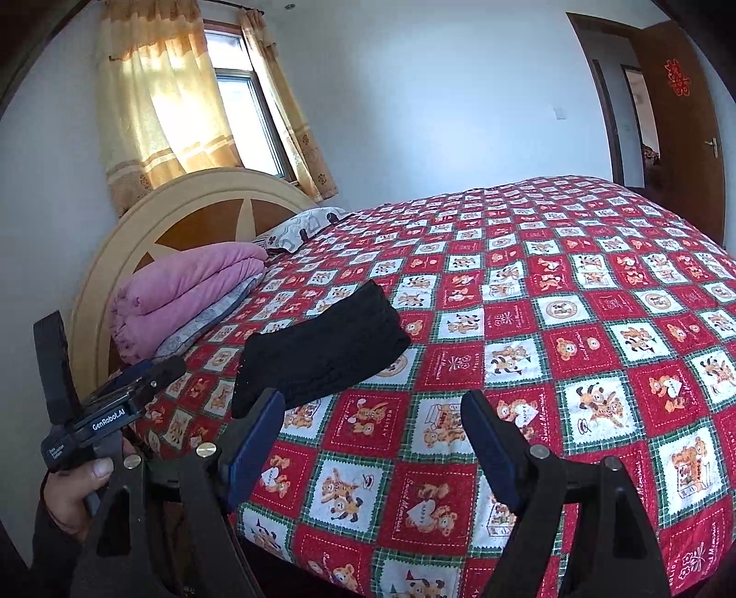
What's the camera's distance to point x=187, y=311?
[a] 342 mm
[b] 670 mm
[b] 670 mm
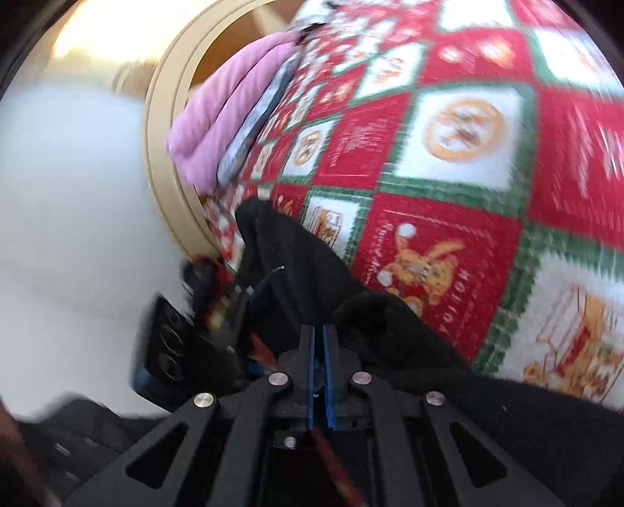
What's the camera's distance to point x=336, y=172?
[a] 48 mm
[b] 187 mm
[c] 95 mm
[b] 187 mm
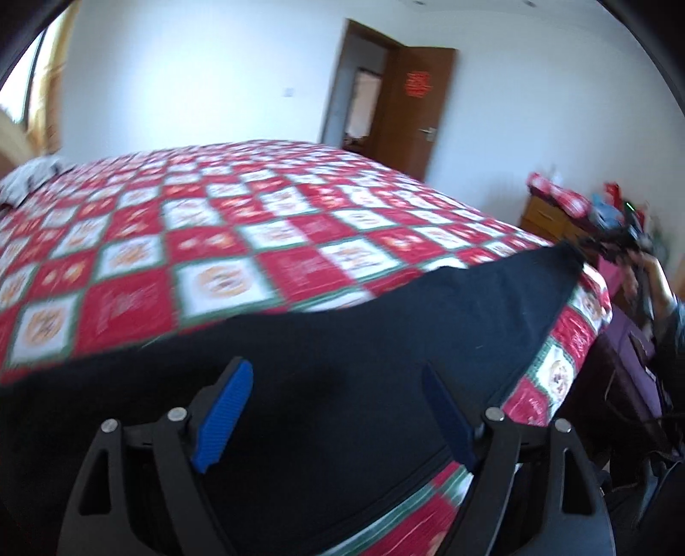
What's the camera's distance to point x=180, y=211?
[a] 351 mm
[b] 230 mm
[a] 351 mm
